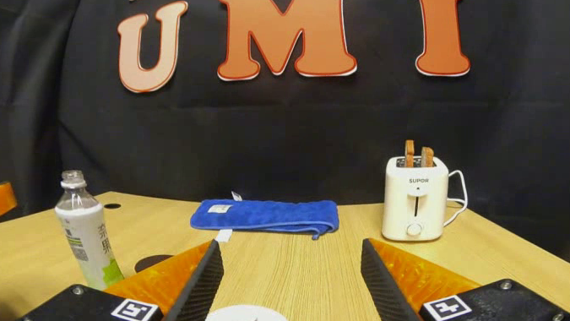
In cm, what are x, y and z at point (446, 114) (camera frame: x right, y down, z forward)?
(41.9, -12.2, 60.5)

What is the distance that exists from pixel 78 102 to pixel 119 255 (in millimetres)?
760

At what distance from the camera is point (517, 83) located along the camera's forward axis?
50.1cm

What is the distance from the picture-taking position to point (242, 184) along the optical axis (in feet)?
2.492

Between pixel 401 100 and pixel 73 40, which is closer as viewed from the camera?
pixel 401 100

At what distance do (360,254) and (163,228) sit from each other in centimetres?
41.7

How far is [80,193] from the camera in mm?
212

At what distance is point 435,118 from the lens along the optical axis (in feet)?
2.019

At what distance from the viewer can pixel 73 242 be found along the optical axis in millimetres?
197

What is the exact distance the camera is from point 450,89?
0.583 metres

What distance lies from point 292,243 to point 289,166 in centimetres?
27.4

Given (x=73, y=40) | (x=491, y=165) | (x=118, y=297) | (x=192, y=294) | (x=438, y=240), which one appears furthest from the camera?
(x=73, y=40)

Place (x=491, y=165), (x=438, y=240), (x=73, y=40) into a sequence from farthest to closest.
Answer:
1. (x=73, y=40)
2. (x=491, y=165)
3. (x=438, y=240)

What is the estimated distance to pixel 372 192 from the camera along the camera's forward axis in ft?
2.312

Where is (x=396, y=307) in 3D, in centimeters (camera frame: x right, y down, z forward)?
(4.3, 6.8, 8.6)

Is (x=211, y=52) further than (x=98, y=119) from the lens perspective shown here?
No

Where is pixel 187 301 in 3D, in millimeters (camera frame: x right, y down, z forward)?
(-39, 66, 91)

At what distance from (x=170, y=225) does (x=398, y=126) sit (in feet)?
2.031

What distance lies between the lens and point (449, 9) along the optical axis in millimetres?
511

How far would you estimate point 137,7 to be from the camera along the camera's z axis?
66.7 cm

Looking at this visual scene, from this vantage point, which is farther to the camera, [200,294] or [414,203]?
[414,203]

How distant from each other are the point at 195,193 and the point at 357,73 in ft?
1.956

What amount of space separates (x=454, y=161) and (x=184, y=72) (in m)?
0.803
